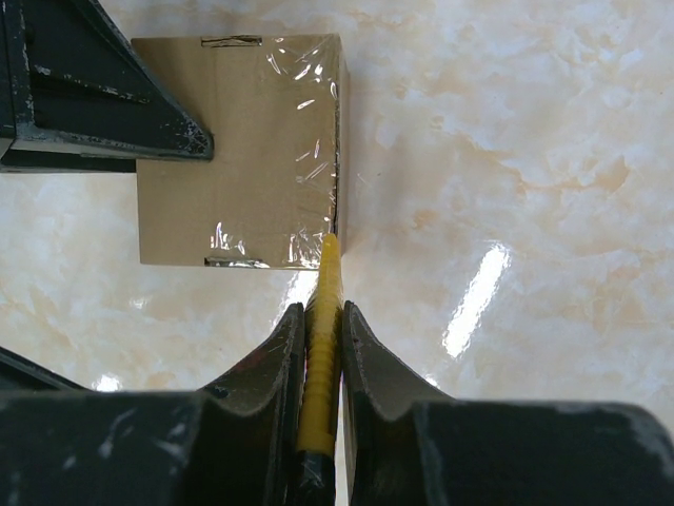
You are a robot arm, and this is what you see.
Q1. How far away does the surface at (325,255) sit from the point where this was shot?
A: 17 centimeters B: 7 centimeters C: 11 centimeters D: 25 centimeters
A1. A

Q2. Determine whether the surface at (524,154) is located at a distance greater than 50 centimeters from the camera.
A: Yes B: No
A2. B

Q3. Find the depth of the surface at (339,23).
A: 40 centimeters B: 24 centimeters
A3. B

Q4. Checking: how far is the surface at (528,352) from my camera right now?
A: 26 centimeters B: 15 centimeters
A4. A

Q5. How far would I have to move to get from the surface at (270,280) to the surface at (524,154) in a straight line?
A: 10 centimeters B: 6 centimeters C: 17 centimeters
A5. C

Q6. How far does the surface at (599,177) lie from the point of view of this shot?
A: 125 centimeters B: 42 centimeters C: 24 centimeters D: 72 centimeters
A6. C

Q7. I want to know how far the surface at (599,177) is from the surface at (325,255).
A: 9 centimeters B: 37 centimeters C: 18 centimeters
A7. C

